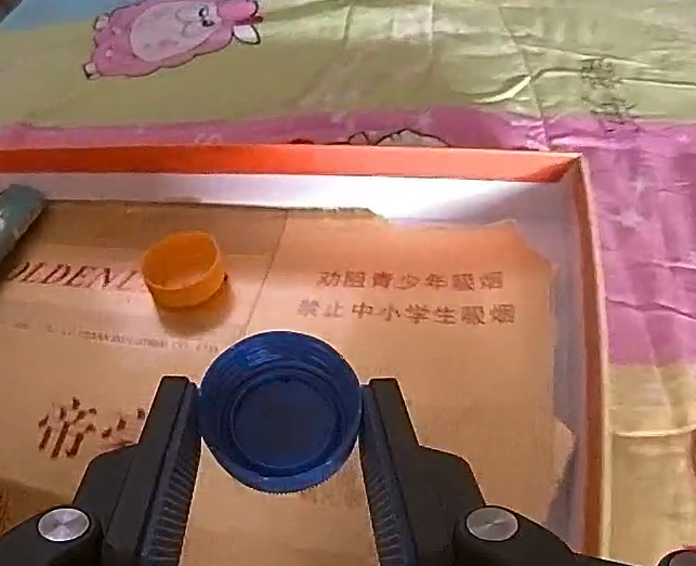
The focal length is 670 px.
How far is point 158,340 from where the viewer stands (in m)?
0.23

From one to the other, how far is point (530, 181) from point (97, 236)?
177 mm

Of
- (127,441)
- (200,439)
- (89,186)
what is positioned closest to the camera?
(200,439)

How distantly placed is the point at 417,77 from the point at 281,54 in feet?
0.26

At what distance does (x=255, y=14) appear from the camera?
38.4 cm

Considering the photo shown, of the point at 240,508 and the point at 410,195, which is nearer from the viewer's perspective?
the point at 240,508

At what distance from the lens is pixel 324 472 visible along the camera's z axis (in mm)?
119

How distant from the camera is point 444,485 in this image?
0.10m

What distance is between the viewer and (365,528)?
0.18m

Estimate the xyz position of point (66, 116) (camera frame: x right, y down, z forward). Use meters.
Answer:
(-0.155, -0.091, 0.339)

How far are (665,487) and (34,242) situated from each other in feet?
0.87

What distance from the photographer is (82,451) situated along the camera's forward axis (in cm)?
20.0

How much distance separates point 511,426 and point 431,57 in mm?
207

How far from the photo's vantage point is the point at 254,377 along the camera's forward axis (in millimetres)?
125

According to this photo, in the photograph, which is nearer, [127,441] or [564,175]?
[127,441]

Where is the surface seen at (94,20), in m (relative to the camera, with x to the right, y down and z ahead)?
(-0.176, -0.183, 0.418)

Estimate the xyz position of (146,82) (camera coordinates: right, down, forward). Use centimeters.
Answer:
(-11.2, -11.1, 35.1)

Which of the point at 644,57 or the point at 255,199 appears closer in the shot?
the point at 255,199

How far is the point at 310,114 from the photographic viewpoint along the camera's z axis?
308 mm

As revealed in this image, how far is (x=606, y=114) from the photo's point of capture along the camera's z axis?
0.29 m

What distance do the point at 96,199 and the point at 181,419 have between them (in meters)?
0.20

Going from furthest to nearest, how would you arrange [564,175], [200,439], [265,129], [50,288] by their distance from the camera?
[265,129]
[50,288]
[564,175]
[200,439]

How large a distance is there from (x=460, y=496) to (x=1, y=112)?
14.52 inches
